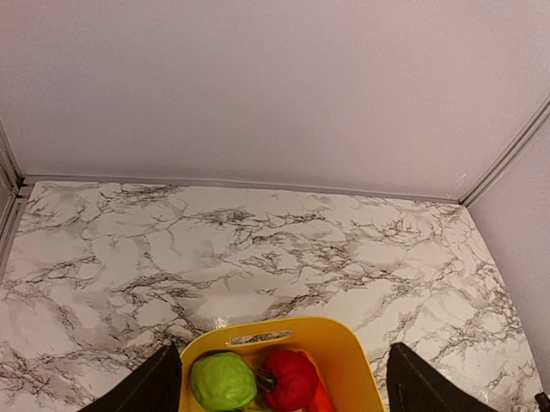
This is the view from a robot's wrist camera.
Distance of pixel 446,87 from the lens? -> approximately 469 mm
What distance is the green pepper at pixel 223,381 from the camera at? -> approximately 271 mm
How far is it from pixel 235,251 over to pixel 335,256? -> approximately 184 mm
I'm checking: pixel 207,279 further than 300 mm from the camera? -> yes
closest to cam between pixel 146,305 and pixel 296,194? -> pixel 146,305
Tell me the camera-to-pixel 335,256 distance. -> approximately 522 mm
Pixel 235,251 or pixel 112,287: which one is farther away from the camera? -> pixel 235,251
